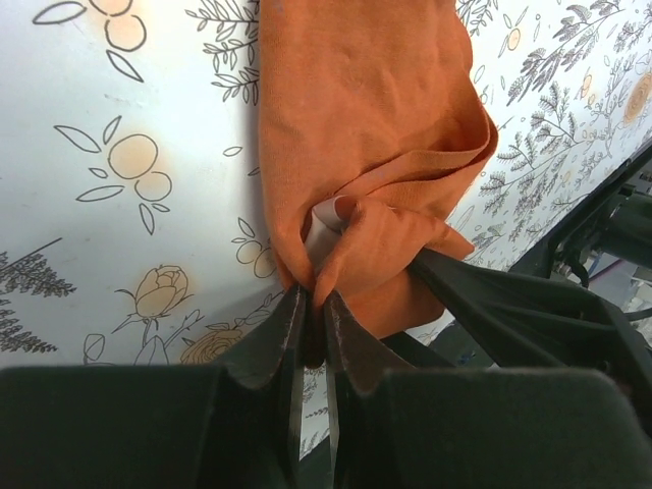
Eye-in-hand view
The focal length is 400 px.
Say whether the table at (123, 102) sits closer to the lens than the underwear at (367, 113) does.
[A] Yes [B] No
[A]

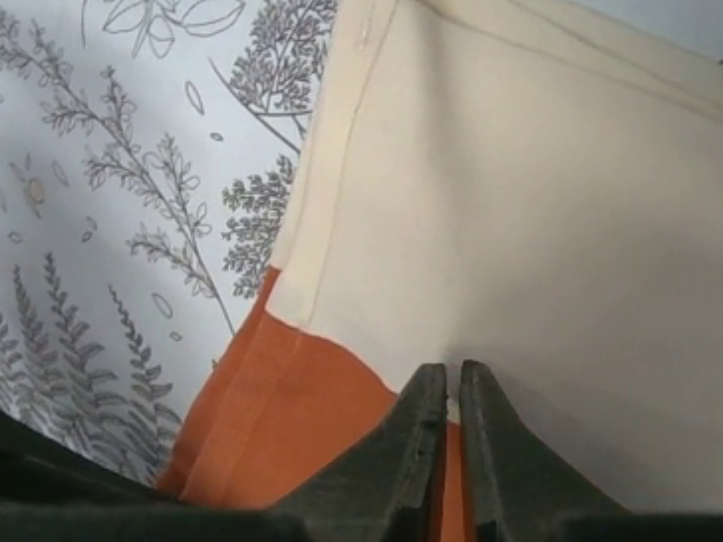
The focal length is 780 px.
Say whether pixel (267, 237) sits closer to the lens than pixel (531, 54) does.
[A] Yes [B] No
[B]

